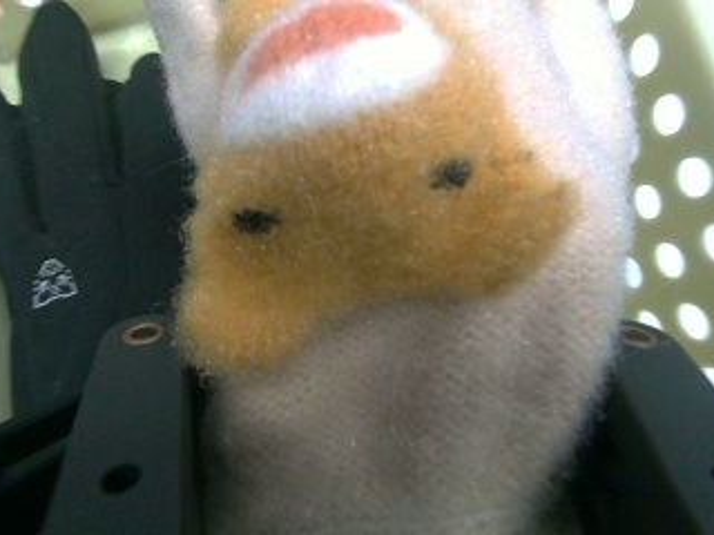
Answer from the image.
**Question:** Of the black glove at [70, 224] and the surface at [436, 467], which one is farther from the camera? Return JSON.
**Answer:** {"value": "black glove at [70, 224]"}

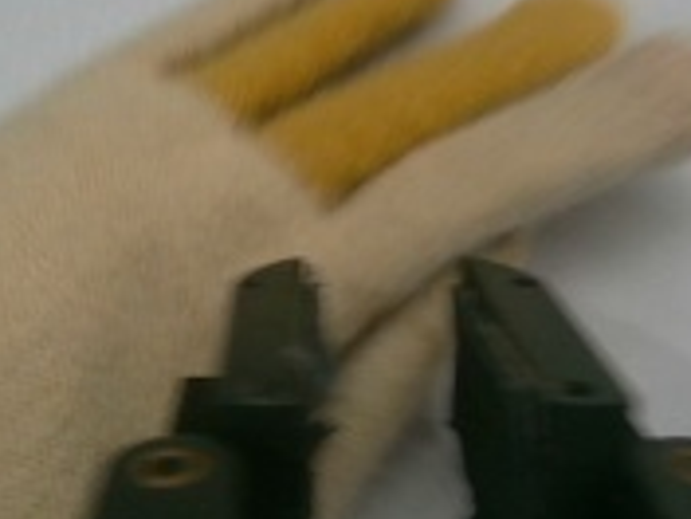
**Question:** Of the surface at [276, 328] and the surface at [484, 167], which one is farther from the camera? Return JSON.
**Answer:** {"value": "surface at [484, 167]"}

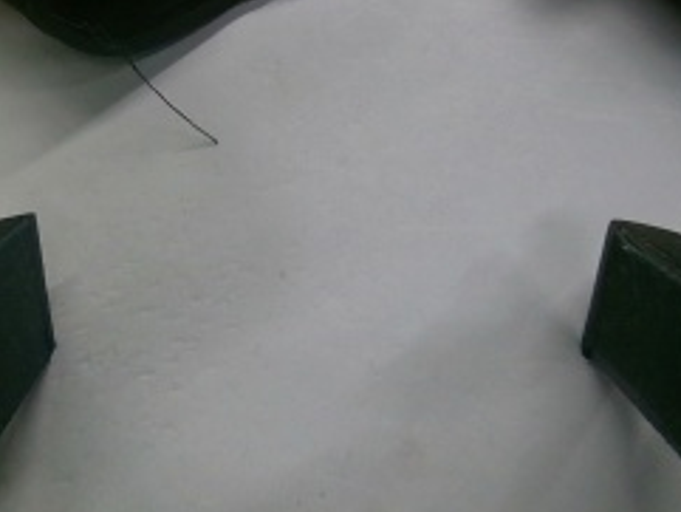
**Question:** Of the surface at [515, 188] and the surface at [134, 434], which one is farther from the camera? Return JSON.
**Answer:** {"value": "surface at [515, 188]"}

